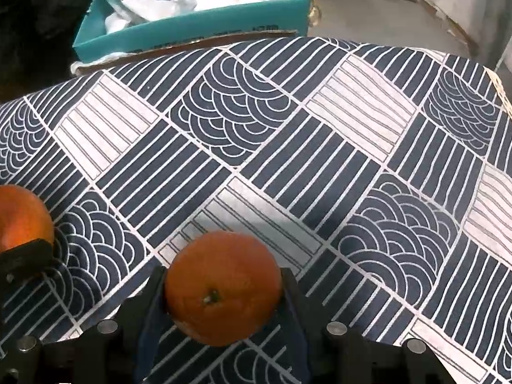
The real-world width of the small orange at x=224, y=280 is close to 1.8 inches.
Measured from the camera, the farther of the teal box and the small orange at x=224, y=280 is the teal box.
